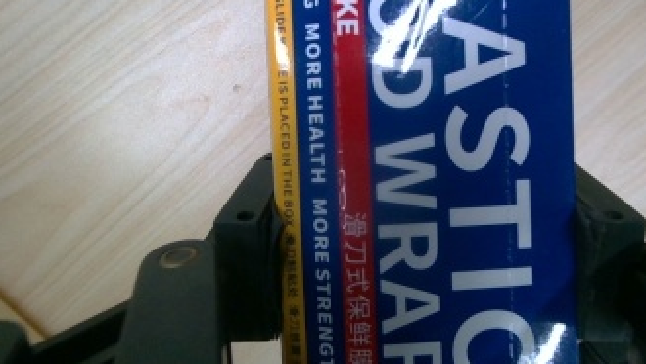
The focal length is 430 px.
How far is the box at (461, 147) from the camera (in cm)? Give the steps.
Physical size ≈ 5.5 cm
Edges: (274, 153), (573, 145)
Size in pixels = √((573 - 274)² + (153 - 145)²) = 299 px
Distance = focal length · physical size / size in pixels = 430 · 5.5 / 299 = 7.9 cm
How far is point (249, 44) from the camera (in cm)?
19.6
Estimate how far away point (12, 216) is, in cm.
18.9
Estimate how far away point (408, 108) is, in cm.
7.6
